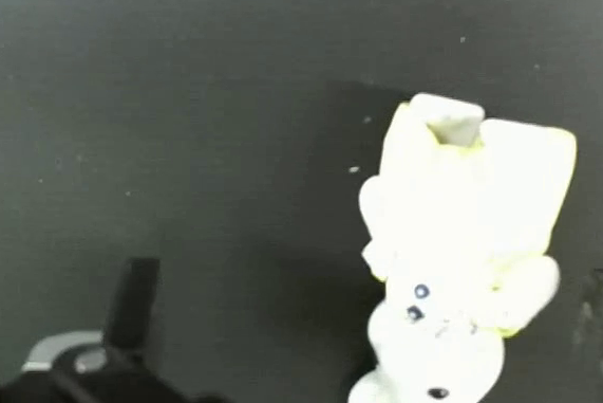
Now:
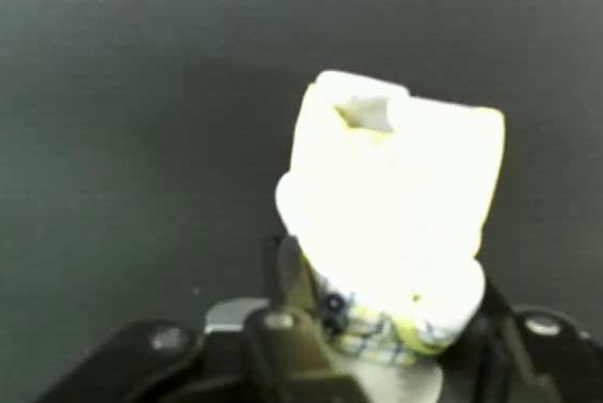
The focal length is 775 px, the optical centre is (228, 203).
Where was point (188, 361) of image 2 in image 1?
on the gripper
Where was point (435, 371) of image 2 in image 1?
moved
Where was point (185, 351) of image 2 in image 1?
on the gripper
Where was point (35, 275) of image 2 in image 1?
out of view
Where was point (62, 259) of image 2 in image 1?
hidden
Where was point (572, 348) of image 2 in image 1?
on the gripper
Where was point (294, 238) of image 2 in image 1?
moved
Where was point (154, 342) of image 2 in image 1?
on the gripper
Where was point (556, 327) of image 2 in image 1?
on the gripper
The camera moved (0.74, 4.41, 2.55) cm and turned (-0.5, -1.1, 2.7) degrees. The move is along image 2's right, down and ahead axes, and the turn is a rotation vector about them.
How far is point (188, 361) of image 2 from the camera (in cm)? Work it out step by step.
Match in image 1: it moves with the camera, so can't triangulate
Depth ≈ 11.7 cm
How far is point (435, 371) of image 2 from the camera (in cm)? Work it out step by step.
Match in image 1: it moved, so can't triangulate
Depth ≈ 15.7 cm
